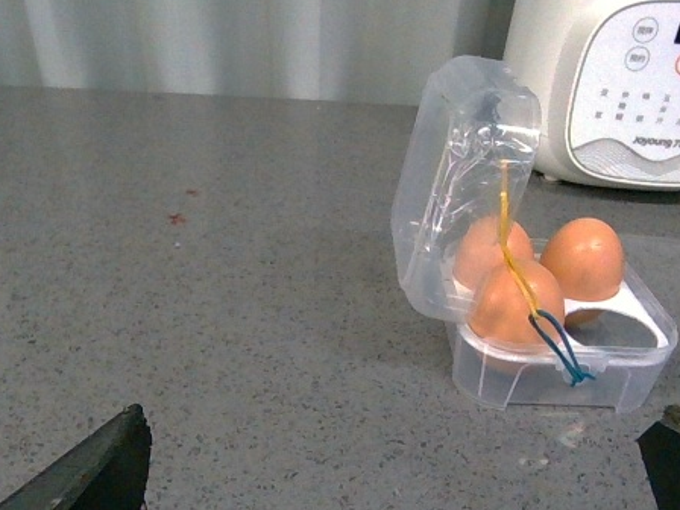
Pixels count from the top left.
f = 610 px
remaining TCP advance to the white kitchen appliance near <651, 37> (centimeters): 38
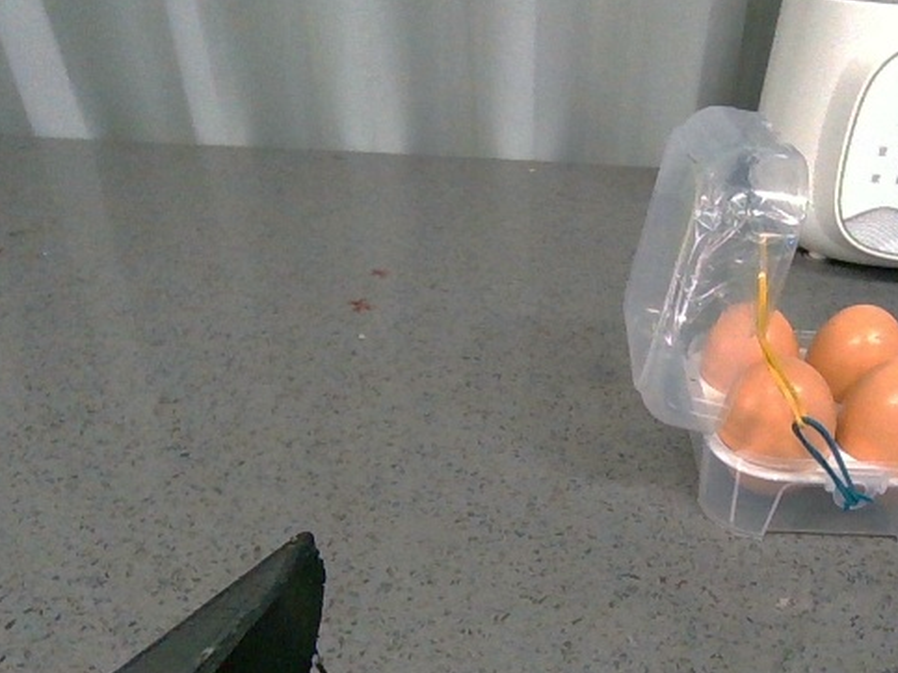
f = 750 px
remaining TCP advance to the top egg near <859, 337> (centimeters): 19
